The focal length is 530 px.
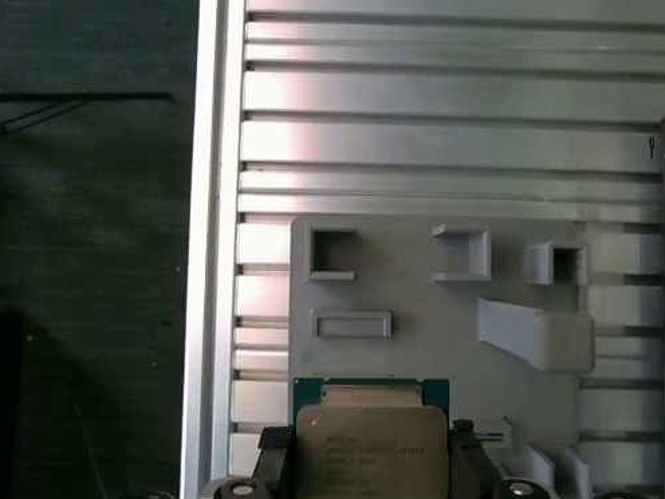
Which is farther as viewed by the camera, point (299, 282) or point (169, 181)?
point (169, 181)

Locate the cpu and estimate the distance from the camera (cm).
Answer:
[372, 468], 15.0 cm

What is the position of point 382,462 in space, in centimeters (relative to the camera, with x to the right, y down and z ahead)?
(1.4, 6.0, 15.0)

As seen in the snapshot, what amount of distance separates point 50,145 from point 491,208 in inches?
47.69

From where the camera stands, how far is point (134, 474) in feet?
4.07

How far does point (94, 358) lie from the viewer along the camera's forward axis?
1.25 m

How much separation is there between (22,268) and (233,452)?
1.10 m

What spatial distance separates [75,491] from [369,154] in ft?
3.99

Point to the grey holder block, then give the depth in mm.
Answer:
[448, 299], 401 mm

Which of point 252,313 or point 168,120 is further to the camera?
point 168,120

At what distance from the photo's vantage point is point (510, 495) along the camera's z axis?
0.11 m

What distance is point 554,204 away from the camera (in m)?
0.41

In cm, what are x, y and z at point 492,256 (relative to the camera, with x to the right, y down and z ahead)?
(12.1, 0.6, 40.2)

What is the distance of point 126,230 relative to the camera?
4.168 feet

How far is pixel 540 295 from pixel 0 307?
1.28 metres

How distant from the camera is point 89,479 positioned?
124.1 cm

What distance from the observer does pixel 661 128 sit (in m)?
0.40

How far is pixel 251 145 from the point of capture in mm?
414
